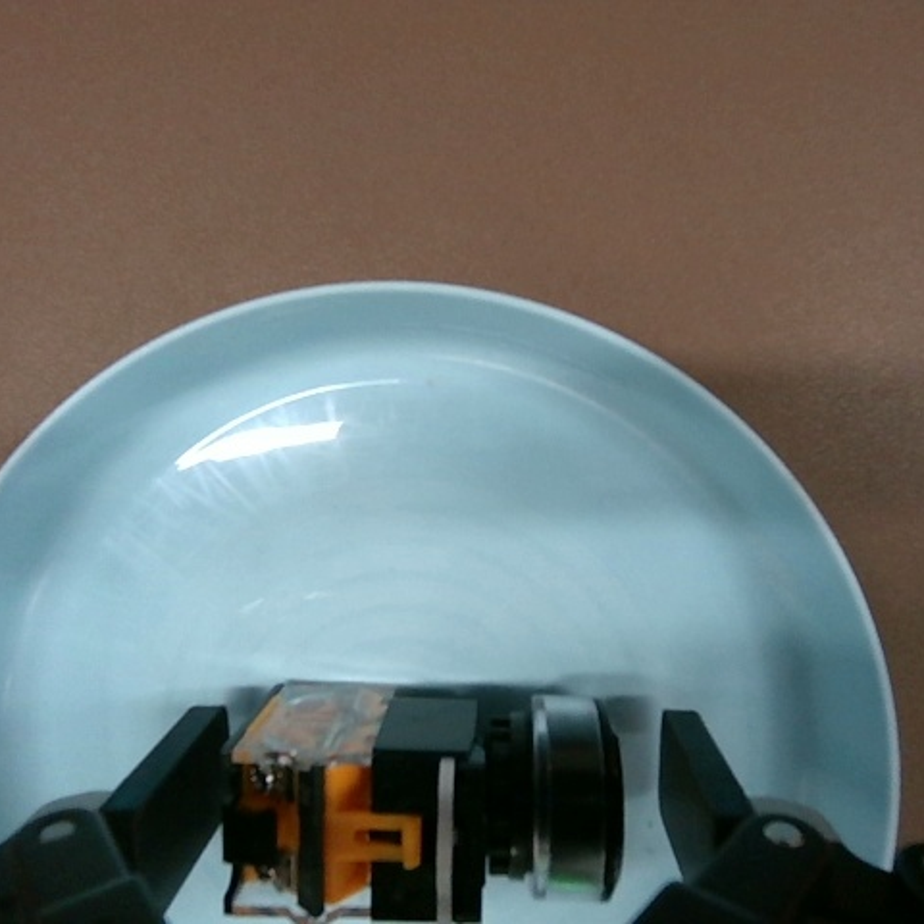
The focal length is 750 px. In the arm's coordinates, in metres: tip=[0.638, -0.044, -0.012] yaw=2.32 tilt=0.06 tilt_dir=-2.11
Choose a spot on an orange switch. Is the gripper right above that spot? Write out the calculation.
Orange switch: pixel (416, 807)
Going straight down, the gripper lands at: (444, 752)
Offset right in the picture: about -0.002 m
Offset up in the picture: about 0.008 m (measured in the arm's xy plane; from this camera angle, the point appears below the landing spot)
Picture right, in the arm's axes = (cos(yaw), sin(yaw)) = (cos(2.32), sin(2.32)) = (-0.681, 0.732)
Picture up, in the arm's axes = (-sin(yaw), cos(yaw)) = (-0.732, -0.681)
Move = offset right * picture right + offset up * picture up = -0.002 * (-0.681, 0.732) + 0.008 * (-0.732, -0.681) = (-0.004, -0.007) m
Goal = tip + move = (0.638, -0.044) + (-0.004, -0.007) = (0.634, -0.051) m
Length of the move = sqrt((-0.004)^2 + (-0.007)^2) = 0.008 m
Lined up (within 0.02 m)? 0.008 < 0.02, so yes
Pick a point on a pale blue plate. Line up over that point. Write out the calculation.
Pale blue plate: pixel (409, 482)
Going straight down, the gripper lands at: (444, 752)
Offset right in the picture: about -0.005 m
Offset up in the picture: about 0.061 m
Picture right, in the arm's axes = (cos(yaw), sin(yaw)) = (cos(2.32), sin(2.32)) = (-0.681, 0.732)
Picture up, in the arm's axes = (-sin(yaw), cos(yaw)) = (-0.732, -0.681)
Move = offset right * picture right + offset up * picture up = -0.005 * (-0.681, 0.732) + 0.061 * (-0.732, -0.681) = (-0.041, -0.045) m
Goal = tip + move = (0.638, -0.044) + (-0.041, -0.045) = (0.597, -0.089) m
Length of the move = sqrt((-0.041)^2 + (-0.045)^2) = 0.061 m
Lined up before the move (within 0.02 m)? 0.061 >= 0.02, so no
